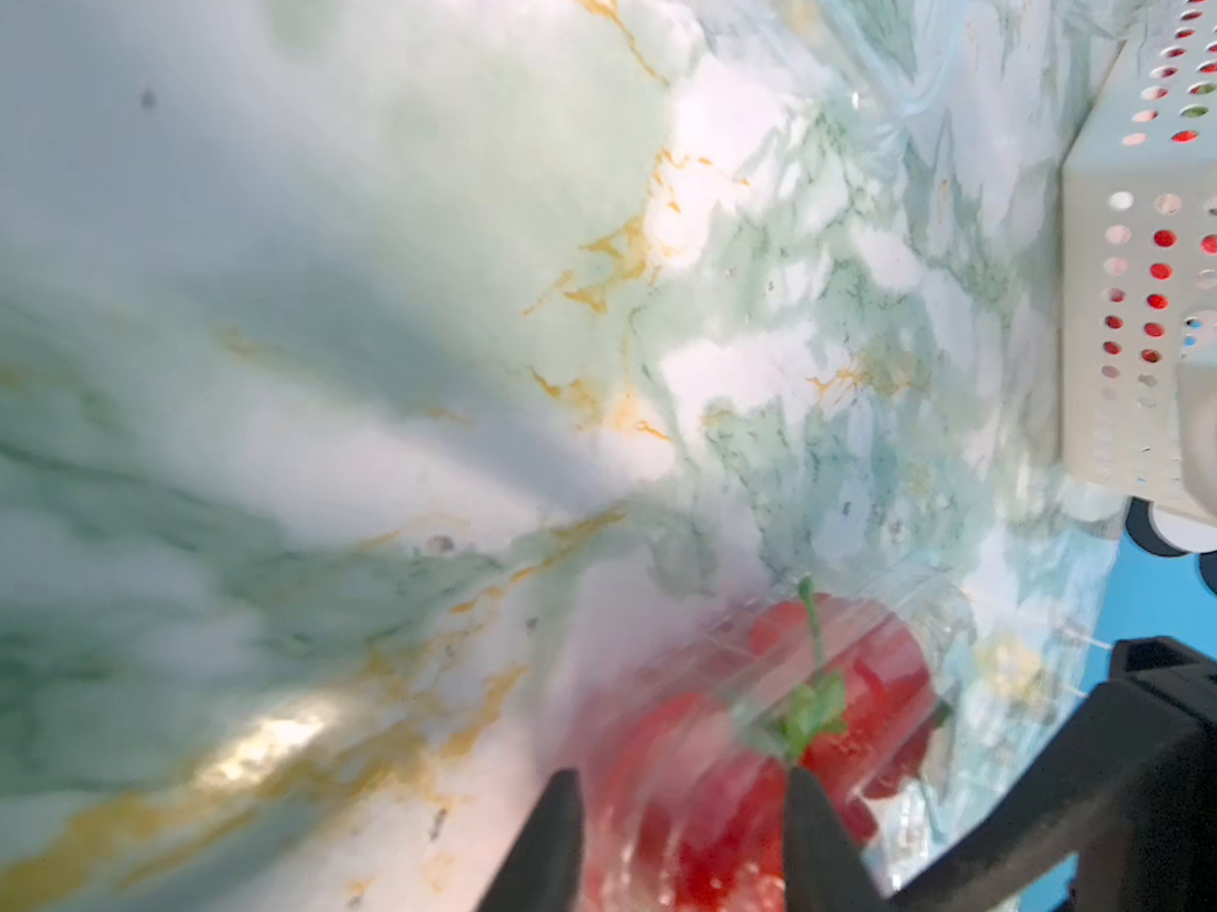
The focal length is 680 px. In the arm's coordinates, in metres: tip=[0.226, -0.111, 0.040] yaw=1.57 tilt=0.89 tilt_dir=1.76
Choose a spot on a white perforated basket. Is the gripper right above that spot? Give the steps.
White perforated basket: pixel (1200, 174)
Spot straight below the gripper: (530, 711)
Gap right in the image ≈ 0.254 m
Gap up in the image ≈ 0.078 m
Image right, in the arm's axes = (cos(yaw), sin(yaw)) = (cos(1.57), sin(1.57)) = (0.001, 1.000)
Image up, in the arm's axes = (-sin(yaw), cos(yaw)) = (-1.000, 0.001)
Move = gap right * image right + gap up * image up = 0.254 * (0.001, 1.000) + 0.078 * (-1.000, 0.001) = (-0.078, 0.254) m
Target = tip + move = (0.226, -0.111) + (-0.078, 0.254) = (0.148, 0.143) m
Distance to move = sqrt((-0.078)^2 + 0.254^2) = 0.266 m
Lined up (within 0.02 m)? 0.266 >= 0.02, so no
